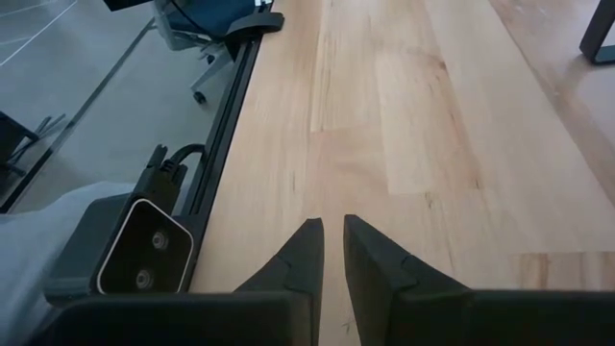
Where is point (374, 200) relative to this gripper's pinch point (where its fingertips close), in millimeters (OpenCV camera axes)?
(27, -4, 57)

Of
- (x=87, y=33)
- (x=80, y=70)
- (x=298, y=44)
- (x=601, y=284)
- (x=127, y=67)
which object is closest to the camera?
(x=601, y=284)

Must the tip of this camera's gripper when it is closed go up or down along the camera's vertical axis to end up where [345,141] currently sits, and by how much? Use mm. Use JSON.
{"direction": "up", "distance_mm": 39}

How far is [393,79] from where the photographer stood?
0.726 feet

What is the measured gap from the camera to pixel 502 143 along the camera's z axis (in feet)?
0.548

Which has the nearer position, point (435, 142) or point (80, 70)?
point (435, 142)

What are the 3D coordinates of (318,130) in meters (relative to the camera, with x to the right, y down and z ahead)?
(0.010, -0.029, 0.209)

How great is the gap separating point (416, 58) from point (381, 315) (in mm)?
208

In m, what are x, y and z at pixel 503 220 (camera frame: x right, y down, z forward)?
(0.092, 0.022, 0.142)

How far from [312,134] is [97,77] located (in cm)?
257.9

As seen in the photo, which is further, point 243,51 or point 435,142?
point 243,51

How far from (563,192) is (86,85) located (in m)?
2.698

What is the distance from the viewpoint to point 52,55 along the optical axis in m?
2.704

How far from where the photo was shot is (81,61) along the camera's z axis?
8.080 ft

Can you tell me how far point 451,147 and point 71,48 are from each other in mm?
3484

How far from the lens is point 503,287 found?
126mm

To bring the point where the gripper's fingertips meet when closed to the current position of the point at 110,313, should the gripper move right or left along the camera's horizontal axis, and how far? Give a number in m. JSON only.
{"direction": "left", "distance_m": 0.032}

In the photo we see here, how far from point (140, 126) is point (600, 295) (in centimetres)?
190.1

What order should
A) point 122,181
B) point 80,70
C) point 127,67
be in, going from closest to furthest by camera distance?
point 122,181
point 127,67
point 80,70

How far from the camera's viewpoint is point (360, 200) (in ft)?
0.552

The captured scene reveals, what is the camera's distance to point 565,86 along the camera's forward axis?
0.179 meters

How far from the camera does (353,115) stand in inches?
8.24

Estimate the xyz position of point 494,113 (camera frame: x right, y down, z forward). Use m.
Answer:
(0.111, -0.035, 0.180)

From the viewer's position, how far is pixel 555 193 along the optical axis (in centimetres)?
14.3

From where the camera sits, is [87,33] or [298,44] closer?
[298,44]

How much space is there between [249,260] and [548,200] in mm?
147

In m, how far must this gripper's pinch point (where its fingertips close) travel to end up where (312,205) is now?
0.065
